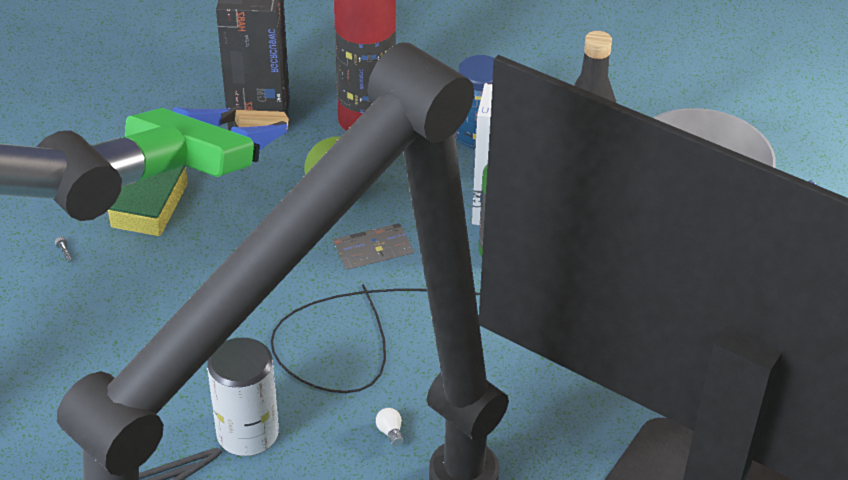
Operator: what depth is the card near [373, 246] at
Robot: around 1.83m
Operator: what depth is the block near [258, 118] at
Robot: around 1.64m
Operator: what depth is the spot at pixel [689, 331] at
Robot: around 1.40m
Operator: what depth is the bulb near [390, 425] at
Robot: around 1.61m
